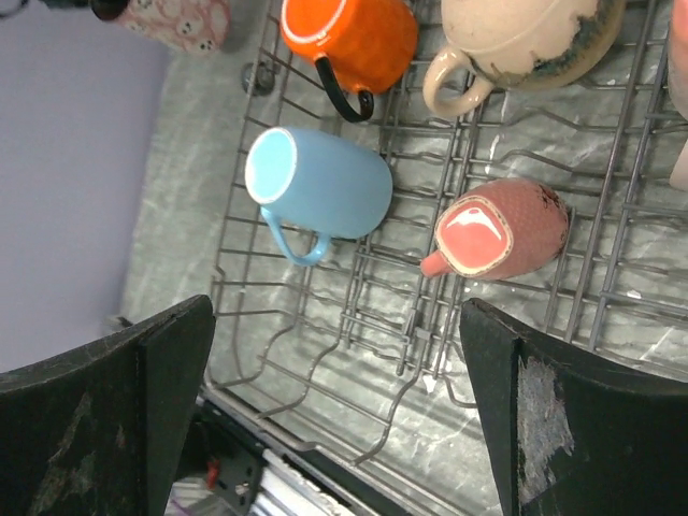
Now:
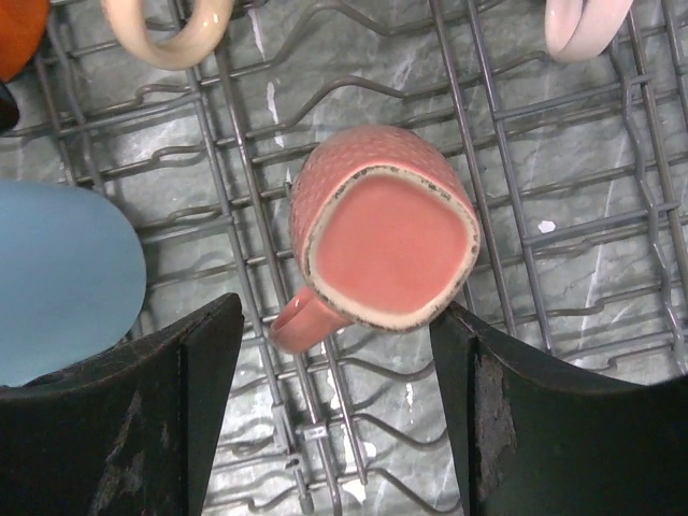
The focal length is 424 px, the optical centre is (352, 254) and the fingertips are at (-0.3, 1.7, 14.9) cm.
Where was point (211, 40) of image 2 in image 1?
[472, 105]
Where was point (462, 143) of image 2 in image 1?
[595, 214]
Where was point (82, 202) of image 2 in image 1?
[376, 164]
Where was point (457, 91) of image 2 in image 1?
[608, 181]
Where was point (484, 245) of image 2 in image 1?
[578, 284]
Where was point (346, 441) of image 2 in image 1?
[437, 353]
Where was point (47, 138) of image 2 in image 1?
[378, 126]
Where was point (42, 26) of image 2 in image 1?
[401, 72]
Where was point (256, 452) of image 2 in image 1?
[392, 328]
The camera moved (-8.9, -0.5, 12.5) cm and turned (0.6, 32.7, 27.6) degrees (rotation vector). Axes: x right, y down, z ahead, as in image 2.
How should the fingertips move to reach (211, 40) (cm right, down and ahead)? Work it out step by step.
In image 1: (472, 105)
Lens distortion: small
Without the rotation = (472, 105) rotated by (-0.6, -32.7, -27.6) degrees = (145, 122)
Shift in y = 122 - 40 = 82 px
Pixels from centre = 122 - 254 = -132 px
Depth = (focal length × move down - pixels from centre × move ahead) / shift = (424 × (-0.5) - (-132) × 12.5) / 82 = (-212 - (-1650)) / 82 = 1438 / 82 = 17.5 cm
Right of the camera = (x - centre x) × depth / focal length = (211 - 352) × 17.5 / 424 = -5.8 cm
Down from the camera = (y - centre y) × depth / focal length = (40 - 254) × 17.5 / 424 = -8.8 cm
Offset = (right, down, depth) - fingertips = (-5.8, -8.8, 17.5) - (-0.3, 1.7, 14.9) = (-5.5, -10.5, 2.6) cm
Between the fingers? no
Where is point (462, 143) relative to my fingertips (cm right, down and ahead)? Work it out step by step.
In image 1: (595, 214)
Lens distortion: small
Without the rotation = (595, 214) rotated by (-0.6, -32.7, -27.6) degrees = (300, 182)
Shift in x = 300 - 462 = -162 px
Pixels from centre = 300 - 352 = -52 px
Depth = (focal length × move right - pixels from centre × move ahead) / shift = (424 × (-8.9) - (-52) × 12.5) / (-162) = (-3773.6 - (-650)) / (-162) = -3123.6 / (-162) = 19.3 cm
Right of the camera = (x - centre x) × depth / focal length = (462 - 352) × 19.3 / 424 = 5.0 cm
Down from the camera = (y - centre y) × depth / focal length = (143 - 254) × 19.3 / 424 = -5.1 cm
Offset = (right, down, depth) - fingertips = (5.0, -5.1, 19.3) - (-0.3, 1.7, 14.9) = (5.3, -6.8, 4.4) cm
Between the fingers? no
